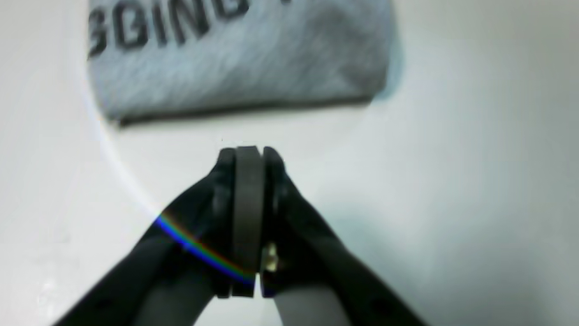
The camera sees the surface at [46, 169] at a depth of 19.5 centimeters.
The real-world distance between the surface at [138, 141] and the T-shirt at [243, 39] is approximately 9.2 centimeters.
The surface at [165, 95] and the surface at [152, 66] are 2.0 centimeters apart.
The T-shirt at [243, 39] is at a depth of 21.7 centimeters.
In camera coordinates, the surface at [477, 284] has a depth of 21.3 centimeters.
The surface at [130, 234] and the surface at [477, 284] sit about 20.8 centimeters from each other.
